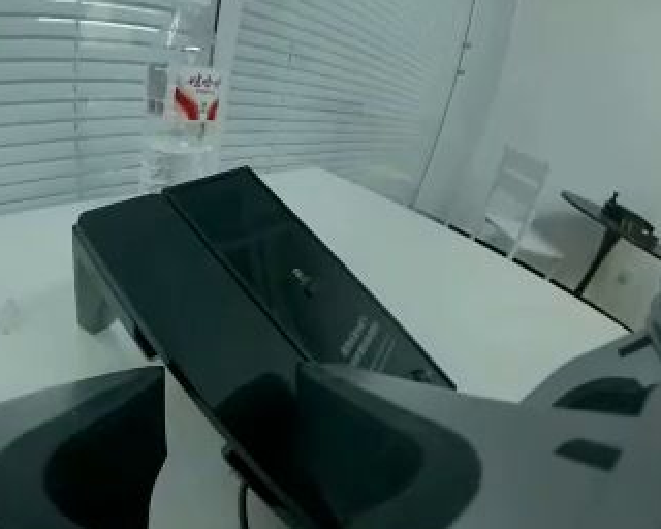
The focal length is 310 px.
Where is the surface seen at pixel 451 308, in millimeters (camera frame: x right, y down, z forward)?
(124, 46, 332)

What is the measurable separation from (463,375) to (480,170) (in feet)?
7.29

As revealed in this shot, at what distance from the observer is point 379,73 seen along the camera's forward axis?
26.30 inches

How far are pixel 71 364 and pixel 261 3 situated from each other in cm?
48.8

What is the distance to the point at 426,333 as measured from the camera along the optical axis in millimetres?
290

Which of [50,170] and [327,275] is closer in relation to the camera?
[327,275]

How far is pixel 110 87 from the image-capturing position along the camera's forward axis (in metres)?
0.25

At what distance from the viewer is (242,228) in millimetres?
152

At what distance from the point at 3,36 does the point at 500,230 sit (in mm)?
1988

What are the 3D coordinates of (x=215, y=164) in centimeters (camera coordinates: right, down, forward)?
(-15.3, -13.8, 39.2)

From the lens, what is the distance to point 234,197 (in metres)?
0.16

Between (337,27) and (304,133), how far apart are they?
0.21m

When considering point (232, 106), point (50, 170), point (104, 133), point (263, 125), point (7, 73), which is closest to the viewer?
point (7, 73)

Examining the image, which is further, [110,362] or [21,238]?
[21,238]

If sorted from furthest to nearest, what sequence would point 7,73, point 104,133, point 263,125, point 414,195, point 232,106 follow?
point 414,195, point 263,125, point 232,106, point 104,133, point 7,73

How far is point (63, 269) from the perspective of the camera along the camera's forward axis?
0.628 ft

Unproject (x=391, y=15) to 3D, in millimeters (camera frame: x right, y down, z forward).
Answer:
(175, -544, 598)

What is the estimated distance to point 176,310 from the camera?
0.11 metres

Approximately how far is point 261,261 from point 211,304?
1.63 inches

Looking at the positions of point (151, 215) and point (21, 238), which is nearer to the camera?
point (151, 215)

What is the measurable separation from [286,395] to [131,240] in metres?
0.09

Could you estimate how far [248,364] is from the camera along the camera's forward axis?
105 millimetres

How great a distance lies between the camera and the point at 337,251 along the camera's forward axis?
35.8 cm
